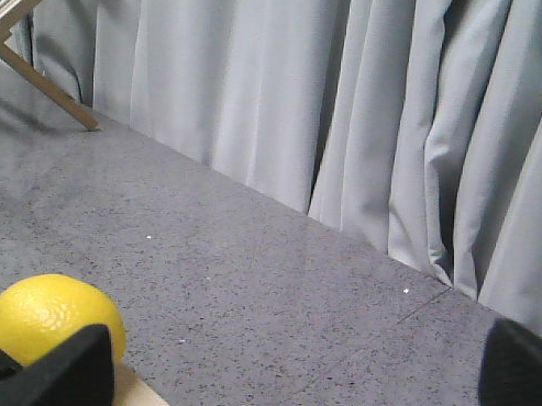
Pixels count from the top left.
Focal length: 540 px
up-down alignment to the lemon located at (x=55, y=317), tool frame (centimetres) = 9 down
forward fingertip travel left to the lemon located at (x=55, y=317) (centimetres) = 16
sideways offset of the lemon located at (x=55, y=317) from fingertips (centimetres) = 13 left
